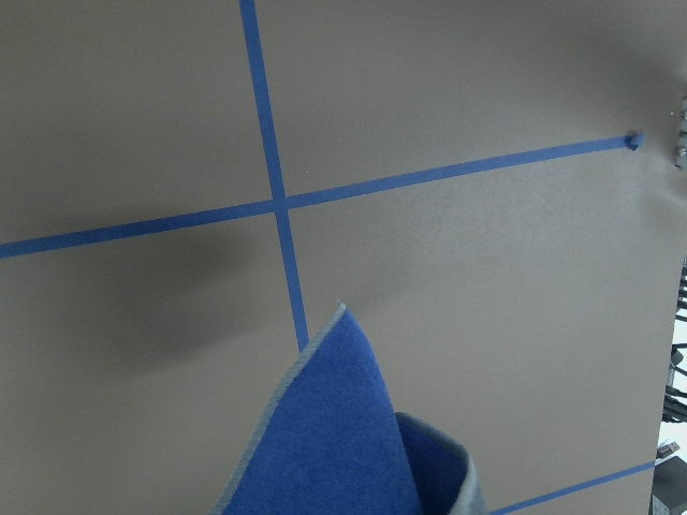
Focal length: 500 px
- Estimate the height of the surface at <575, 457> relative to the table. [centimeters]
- Roughly 0.0 cm
